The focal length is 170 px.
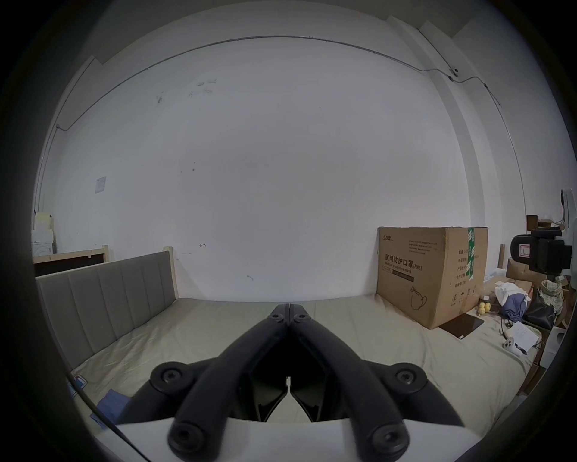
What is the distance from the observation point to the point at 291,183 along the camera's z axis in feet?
3.652

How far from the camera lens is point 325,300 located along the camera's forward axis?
109.9 centimetres

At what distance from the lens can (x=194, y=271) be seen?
1084mm

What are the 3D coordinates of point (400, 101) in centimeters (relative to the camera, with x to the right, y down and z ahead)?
(114.8, -133.6, 116.1)

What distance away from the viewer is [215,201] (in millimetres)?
1088

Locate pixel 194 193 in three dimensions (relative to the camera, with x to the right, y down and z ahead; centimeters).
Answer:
(-66.8, -26.4, 107.9)

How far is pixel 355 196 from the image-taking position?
44.85 inches

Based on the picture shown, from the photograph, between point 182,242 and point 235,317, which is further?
point 182,242

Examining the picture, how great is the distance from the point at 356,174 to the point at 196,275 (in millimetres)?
1370

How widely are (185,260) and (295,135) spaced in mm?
1201

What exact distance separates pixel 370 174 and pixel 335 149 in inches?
12.82

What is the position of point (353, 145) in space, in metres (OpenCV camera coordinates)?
(0.493, -0.648, 1.135)

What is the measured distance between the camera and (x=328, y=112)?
1122 millimetres

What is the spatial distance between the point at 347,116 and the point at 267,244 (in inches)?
47.10

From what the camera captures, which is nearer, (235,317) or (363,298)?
(235,317)

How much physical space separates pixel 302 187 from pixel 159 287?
1.151m

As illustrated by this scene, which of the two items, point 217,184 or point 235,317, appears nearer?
point 235,317

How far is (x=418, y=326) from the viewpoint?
1.968ft

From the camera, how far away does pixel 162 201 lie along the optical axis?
3.481 ft

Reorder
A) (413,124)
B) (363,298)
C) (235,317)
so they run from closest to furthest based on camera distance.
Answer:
(235,317) < (363,298) < (413,124)

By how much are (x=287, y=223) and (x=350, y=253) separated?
1.595 feet

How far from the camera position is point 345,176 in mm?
1133

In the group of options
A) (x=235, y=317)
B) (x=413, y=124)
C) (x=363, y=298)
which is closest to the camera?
(x=235, y=317)
